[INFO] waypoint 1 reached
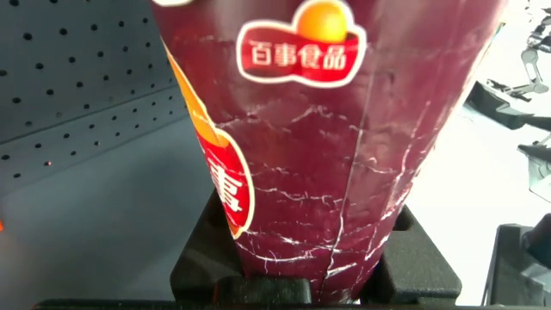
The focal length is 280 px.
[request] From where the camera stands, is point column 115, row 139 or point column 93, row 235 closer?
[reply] Point column 93, row 235
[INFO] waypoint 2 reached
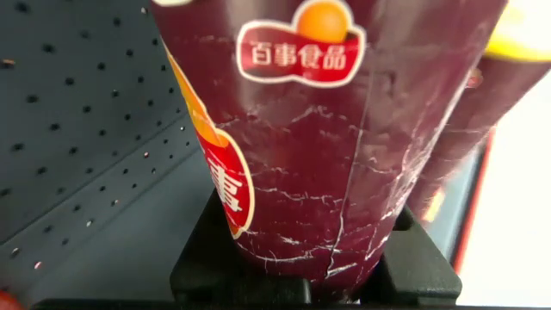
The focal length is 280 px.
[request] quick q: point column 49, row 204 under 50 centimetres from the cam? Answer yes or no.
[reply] Yes
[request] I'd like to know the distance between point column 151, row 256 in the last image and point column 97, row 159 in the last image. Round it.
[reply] 10 centimetres
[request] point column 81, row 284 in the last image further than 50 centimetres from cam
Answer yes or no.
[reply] No
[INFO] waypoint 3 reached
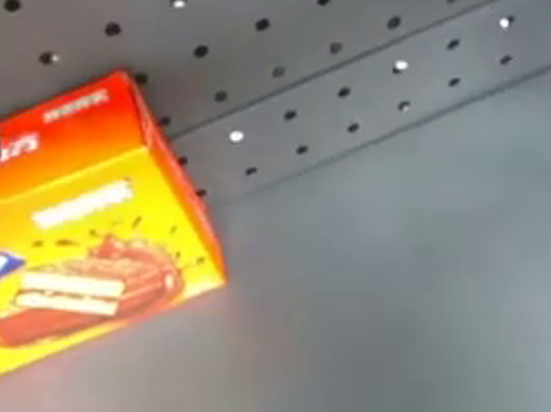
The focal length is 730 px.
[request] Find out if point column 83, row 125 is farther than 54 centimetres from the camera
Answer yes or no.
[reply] No
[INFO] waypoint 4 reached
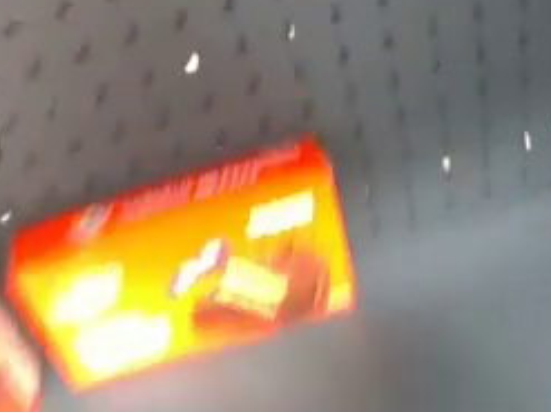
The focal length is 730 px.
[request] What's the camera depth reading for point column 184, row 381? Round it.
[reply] 43 centimetres
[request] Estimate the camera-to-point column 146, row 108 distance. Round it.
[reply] 37 centimetres
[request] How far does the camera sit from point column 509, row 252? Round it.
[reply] 46 centimetres
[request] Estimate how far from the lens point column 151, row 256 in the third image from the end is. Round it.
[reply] 26 centimetres
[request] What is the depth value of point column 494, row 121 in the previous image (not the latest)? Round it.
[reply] 34 centimetres
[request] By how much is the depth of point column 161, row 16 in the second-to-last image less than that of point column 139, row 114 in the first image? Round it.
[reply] 9 centimetres
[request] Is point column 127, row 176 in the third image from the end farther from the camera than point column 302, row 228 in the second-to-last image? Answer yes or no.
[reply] No
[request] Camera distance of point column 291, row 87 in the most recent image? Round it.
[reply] 39 centimetres
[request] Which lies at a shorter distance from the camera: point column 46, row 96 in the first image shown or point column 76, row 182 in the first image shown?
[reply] Point column 46, row 96 in the first image shown
